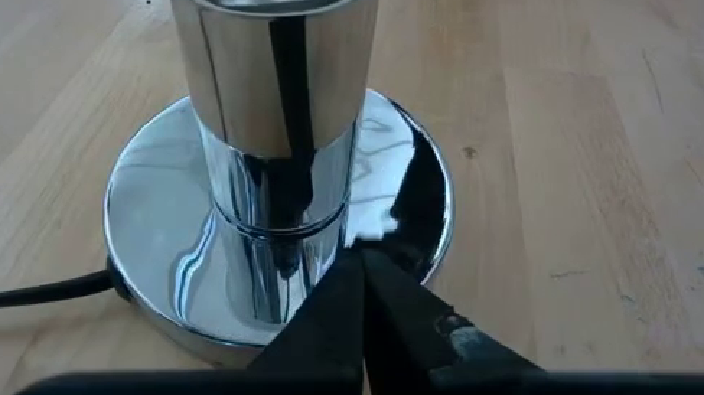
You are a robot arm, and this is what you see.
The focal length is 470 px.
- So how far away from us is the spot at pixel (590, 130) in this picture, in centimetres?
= 17.2
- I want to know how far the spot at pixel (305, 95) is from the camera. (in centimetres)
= 7.9
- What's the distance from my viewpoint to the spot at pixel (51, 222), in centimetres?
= 13.0
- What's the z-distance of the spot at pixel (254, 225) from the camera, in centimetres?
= 10.5
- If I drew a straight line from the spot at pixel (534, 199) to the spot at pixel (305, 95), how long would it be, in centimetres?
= 9.9
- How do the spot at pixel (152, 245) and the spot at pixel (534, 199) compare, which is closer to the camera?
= spot at pixel (152, 245)
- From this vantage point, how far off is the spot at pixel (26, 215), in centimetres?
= 13.0
